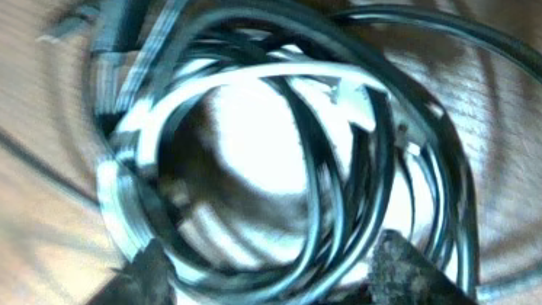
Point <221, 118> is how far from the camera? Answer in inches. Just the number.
6.5

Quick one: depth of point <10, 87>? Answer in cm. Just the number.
20.4

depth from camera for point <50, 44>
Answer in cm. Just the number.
18.1

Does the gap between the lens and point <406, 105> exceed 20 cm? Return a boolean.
False

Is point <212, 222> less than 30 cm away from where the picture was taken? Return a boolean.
True

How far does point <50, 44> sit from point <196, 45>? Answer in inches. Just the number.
3.5

